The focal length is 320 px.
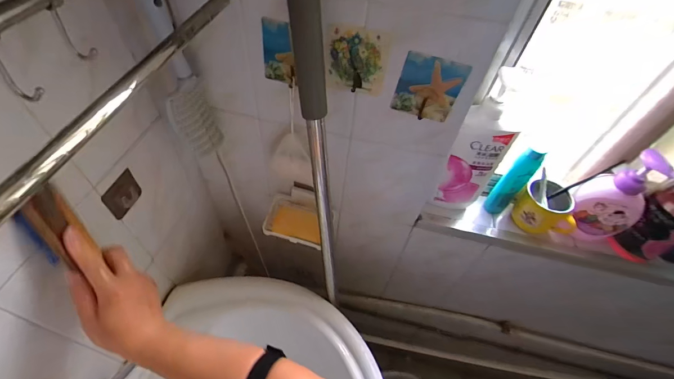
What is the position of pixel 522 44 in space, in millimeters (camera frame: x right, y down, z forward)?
(256, -200, 443)

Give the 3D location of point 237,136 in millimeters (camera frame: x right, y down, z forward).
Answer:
(-170, -91, 555)

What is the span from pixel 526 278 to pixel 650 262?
22.6cm

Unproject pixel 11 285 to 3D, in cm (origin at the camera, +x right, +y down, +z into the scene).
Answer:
(-33.9, 10.0, 34.1)

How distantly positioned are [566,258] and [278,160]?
59.9 centimetres

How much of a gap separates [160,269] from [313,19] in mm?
520

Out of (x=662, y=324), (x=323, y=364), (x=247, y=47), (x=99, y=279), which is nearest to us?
(x=99, y=279)

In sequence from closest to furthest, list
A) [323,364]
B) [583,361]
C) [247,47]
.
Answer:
[247,47]
[323,364]
[583,361]

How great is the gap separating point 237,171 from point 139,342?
345mm

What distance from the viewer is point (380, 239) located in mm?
734

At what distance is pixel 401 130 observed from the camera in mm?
476

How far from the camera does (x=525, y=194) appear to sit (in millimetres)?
606

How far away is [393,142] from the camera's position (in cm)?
49.5

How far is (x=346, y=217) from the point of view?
0.692m

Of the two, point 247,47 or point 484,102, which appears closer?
point 247,47

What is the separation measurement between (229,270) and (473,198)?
2.156 feet

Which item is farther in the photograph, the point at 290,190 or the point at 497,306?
the point at 497,306

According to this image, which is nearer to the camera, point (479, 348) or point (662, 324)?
point (662, 324)

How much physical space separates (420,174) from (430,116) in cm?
13.6

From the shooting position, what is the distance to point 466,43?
36.3cm

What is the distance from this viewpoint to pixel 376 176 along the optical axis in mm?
557

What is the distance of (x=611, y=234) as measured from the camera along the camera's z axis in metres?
0.602

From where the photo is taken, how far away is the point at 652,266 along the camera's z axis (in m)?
0.602
